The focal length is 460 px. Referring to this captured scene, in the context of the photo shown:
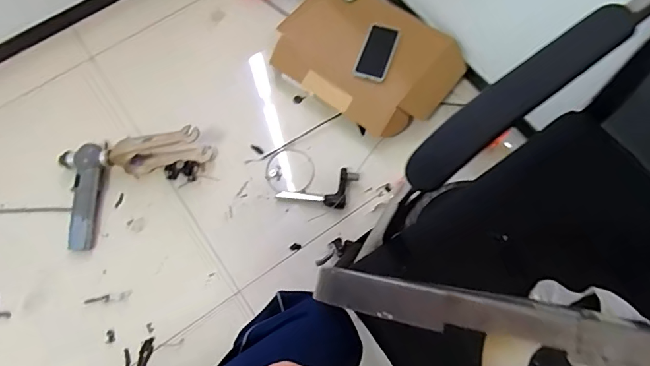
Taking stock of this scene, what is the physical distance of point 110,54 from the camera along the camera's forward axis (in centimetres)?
129.6

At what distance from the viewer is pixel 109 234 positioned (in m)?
1.075

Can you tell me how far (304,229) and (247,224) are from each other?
0.461 feet

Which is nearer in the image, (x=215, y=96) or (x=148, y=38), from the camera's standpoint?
(x=148, y=38)

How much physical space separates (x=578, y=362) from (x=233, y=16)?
1267 millimetres

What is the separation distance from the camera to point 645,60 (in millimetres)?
561

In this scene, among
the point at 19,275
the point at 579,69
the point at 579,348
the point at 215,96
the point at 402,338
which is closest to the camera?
the point at 579,348

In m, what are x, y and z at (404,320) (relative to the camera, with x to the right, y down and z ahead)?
(0.058, 0.101, 0.333)

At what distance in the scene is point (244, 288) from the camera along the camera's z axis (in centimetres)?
103.1

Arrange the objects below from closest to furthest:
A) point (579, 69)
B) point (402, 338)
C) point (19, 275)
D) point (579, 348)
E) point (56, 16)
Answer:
point (579, 348), point (579, 69), point (402, 338), point (19, 275), point (56, 16)

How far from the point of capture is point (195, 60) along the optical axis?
4.476ft

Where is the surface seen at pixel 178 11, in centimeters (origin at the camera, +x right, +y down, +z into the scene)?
(-42.5, -49.8, 133.4)

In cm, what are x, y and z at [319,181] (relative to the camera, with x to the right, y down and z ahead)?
(-1.3, -0.5, 114.7)

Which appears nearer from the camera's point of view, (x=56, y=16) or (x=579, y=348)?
(x=579, y=348)

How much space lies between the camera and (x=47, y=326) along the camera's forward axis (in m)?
0.999

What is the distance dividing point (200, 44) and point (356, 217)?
70.2 cm

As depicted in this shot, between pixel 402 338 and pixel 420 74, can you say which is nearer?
pixel 402 338

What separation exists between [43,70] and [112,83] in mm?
173

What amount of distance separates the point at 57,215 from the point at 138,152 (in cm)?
26.2

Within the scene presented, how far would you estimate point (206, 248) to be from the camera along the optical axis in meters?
1.077

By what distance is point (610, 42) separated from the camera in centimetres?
45.8

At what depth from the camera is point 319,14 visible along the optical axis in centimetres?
120.6

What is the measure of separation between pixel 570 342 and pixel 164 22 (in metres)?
1.329
